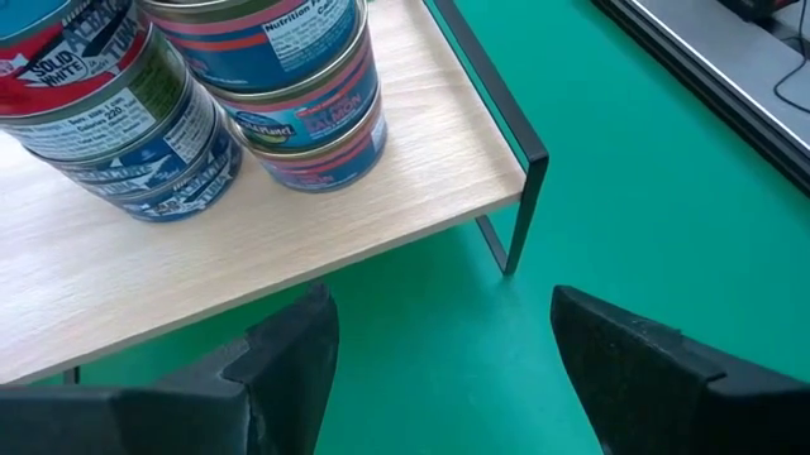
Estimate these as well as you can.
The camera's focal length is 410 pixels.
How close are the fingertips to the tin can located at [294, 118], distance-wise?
The gap is 12.1 centimeters.
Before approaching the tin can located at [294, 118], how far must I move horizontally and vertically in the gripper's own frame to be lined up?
The sideways and vertical offset from the gripper's axis to the tin can located at [294, 118] is 6.4 centimeters left and 3.8 centimeters up.
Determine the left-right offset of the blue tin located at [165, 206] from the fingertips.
Looks like 15.0 centimeters left.
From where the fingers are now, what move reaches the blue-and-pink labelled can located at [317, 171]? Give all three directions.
Roughly 6.2 centimeters left, 0.7 centimeters up and 12.4 centimeters forward.
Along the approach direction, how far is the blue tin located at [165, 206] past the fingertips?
Approximately 12.5 centimeters.
